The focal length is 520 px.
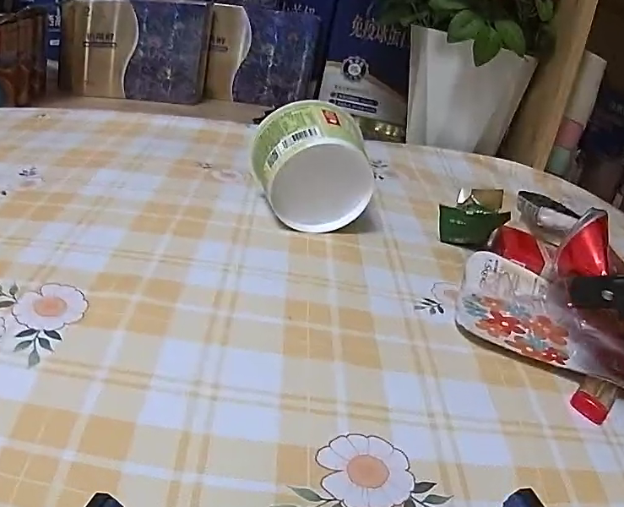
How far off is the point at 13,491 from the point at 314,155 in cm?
25.7

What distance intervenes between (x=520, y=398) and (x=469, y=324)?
0.06 m

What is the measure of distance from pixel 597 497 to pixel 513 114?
589mm

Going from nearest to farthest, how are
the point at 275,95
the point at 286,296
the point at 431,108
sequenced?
the point at 286,296
the point at 431,108
the point at 275,95

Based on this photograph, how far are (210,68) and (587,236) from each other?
0.67m

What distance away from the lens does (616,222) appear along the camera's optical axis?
0.60 metres

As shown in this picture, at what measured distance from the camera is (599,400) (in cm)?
24.9

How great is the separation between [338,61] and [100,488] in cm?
81.5

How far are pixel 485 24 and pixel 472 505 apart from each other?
528 millimetres

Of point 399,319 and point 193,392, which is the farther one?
point 399,319

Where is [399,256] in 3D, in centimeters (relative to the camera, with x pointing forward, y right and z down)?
(36.4, 6.2, 0.1)

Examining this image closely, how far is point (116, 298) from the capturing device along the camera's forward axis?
0.841 feet

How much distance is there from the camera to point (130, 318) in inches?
9.65

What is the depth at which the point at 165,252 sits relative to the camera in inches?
12.15

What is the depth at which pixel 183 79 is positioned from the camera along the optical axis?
0.76 metres

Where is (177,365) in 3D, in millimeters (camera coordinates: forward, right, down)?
(223, -60, 49)

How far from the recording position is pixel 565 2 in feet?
1.93

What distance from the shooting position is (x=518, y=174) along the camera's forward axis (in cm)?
64.3

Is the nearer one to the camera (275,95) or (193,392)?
(193,392)

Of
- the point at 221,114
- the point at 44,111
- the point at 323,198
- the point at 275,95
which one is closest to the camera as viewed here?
the point at 323,198

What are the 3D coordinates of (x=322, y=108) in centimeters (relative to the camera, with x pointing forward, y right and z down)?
(35.9, 0.7, -10.3)

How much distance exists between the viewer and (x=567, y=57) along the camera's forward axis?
586 millimetres
